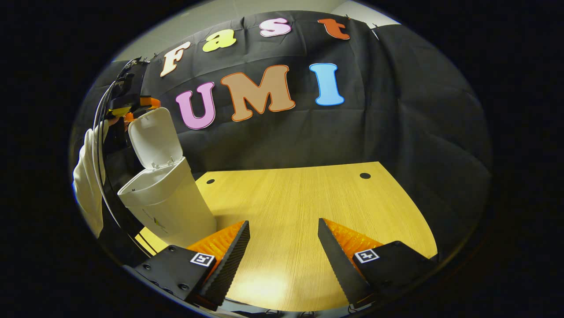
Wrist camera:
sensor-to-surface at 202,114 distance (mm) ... 709
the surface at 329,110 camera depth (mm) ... 641
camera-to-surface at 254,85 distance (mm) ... 615
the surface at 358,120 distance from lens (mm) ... 640
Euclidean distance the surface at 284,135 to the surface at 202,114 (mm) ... 518
